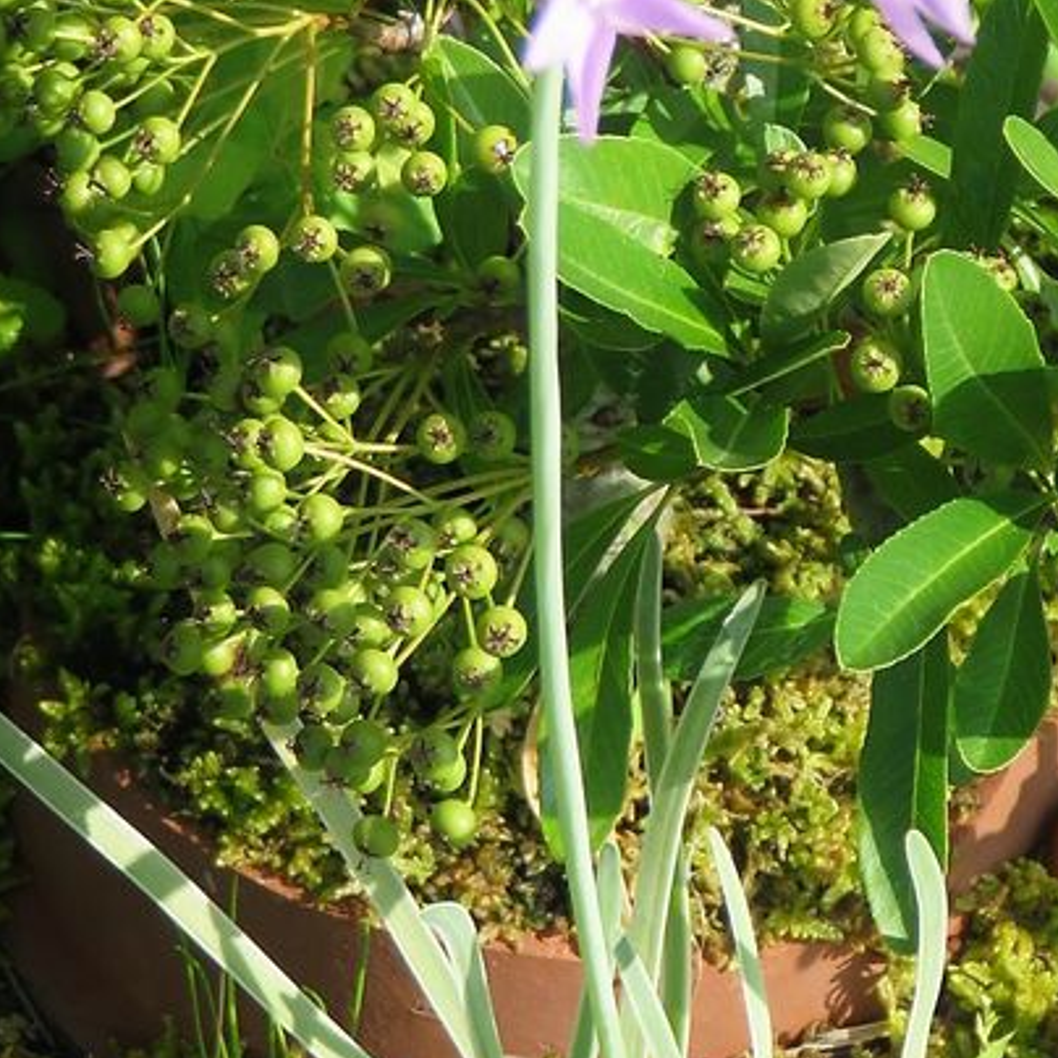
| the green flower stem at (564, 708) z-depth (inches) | 21.3 |
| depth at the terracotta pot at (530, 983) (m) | 0.734 |
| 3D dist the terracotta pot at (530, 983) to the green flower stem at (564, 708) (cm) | 20.4 |
